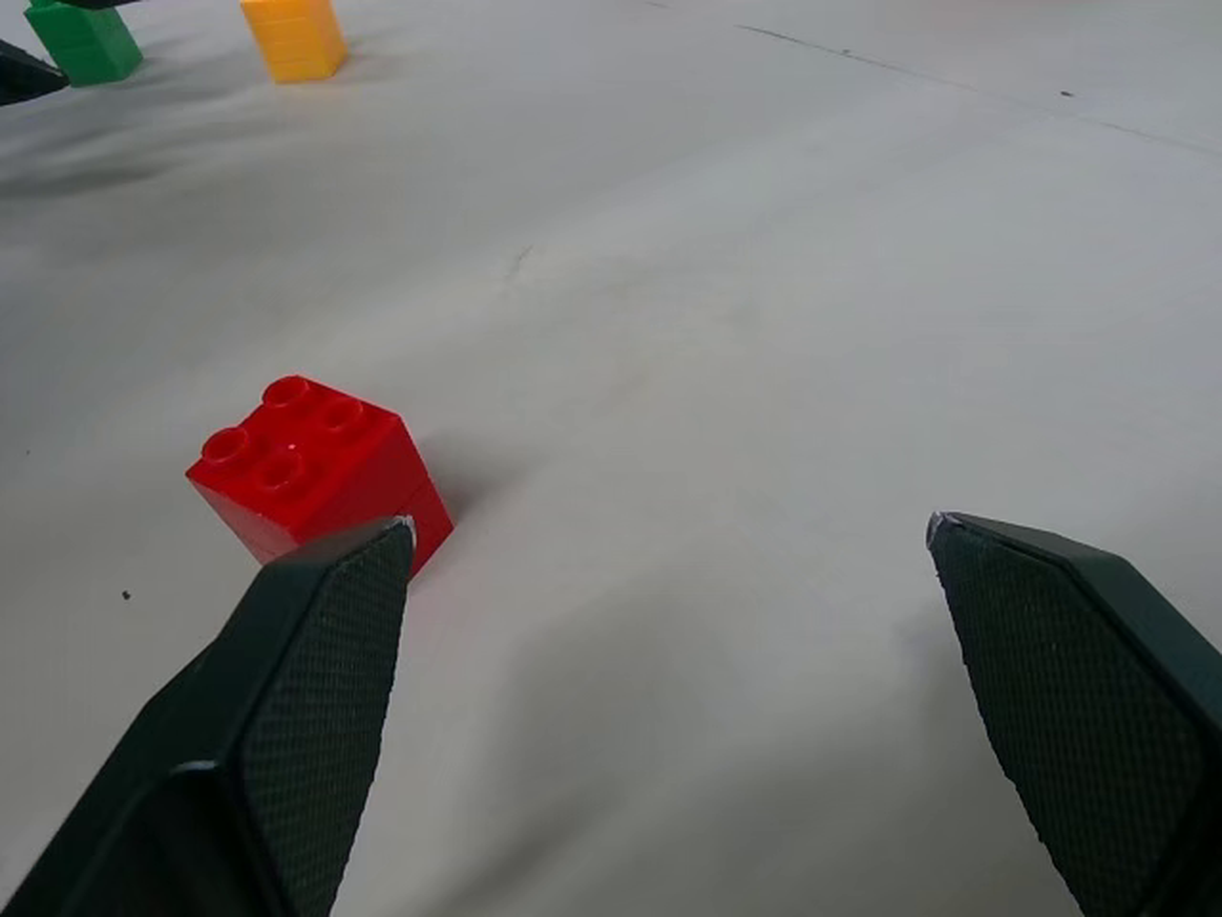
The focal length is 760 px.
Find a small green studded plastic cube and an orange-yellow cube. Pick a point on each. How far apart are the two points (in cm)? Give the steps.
Small green studded plastic cube: at (90, 46), depth: about 39.2 cm
Orange-yellow cube: at (298, 37), depth: about 35.8 cm
Offset across the image: about 12.5 cm
Depth offset = 39.2 - 35.8 = 3.4 cm
Distance = sqrt(offset across the image^2 + depth offset^2) = sqrt(12.5^2 + 3.4^2) = 13.0 cm
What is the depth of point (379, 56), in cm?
38.2
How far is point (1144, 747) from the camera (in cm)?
6.2
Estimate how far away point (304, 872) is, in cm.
6.5
